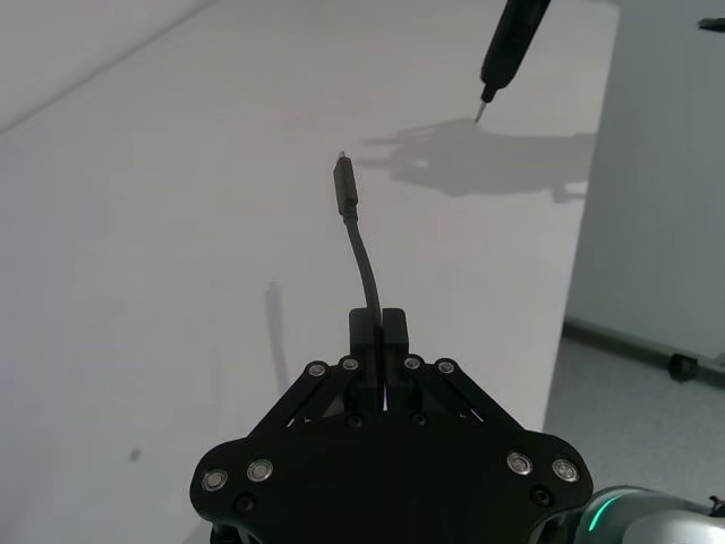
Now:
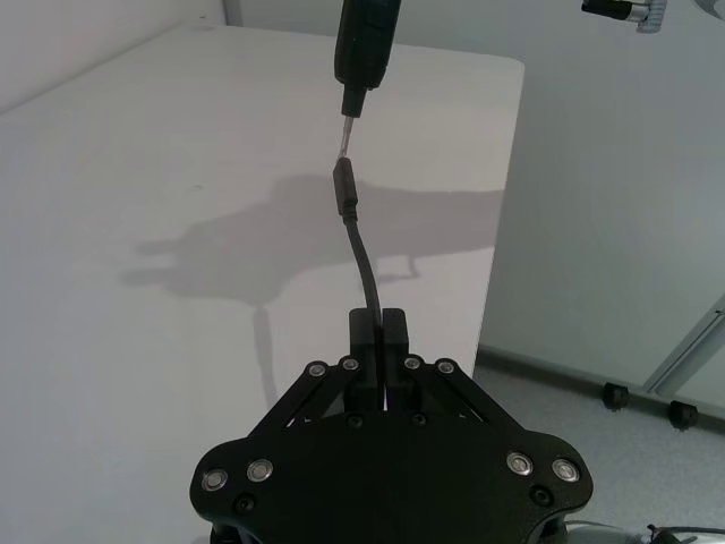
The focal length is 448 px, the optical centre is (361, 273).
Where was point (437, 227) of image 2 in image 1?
[527, 180]
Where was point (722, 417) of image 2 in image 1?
out of view
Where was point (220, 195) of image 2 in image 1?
[311, 145]
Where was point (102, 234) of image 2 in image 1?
[206, 180]
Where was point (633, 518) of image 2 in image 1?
[693, 489]
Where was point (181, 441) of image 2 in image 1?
[294, 367]
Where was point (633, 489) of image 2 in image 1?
[695, 461]
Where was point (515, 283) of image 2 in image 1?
[585, 246]
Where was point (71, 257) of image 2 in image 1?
[181, 201]
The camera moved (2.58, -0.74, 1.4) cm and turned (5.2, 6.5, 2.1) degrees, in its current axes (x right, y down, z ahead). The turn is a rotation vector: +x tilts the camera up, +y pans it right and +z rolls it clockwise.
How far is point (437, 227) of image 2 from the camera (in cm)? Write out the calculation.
Same point in image 1: (527, 180)
Lens distortion: small
Without the rotation = (527, 180) rotated by (-5.2, -6.5, -2.1) degrees = (467, 219)
Parallax in x = 467 - 437 = 30 px
Pixels from centre = 467 - 361 = 106 px
Depth = (focal length * move right - pixels from centre * move ahead) / parallax = (448 * 2.58 - 106 * 1.4) / 30 = (1155.84 - 148.4) / 30 = 1007.44 / 30 = 33.6 cm
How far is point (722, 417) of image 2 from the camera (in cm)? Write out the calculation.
Same point in image 1: out of view, so can't triangulate
Depth ~ 117.9 cm
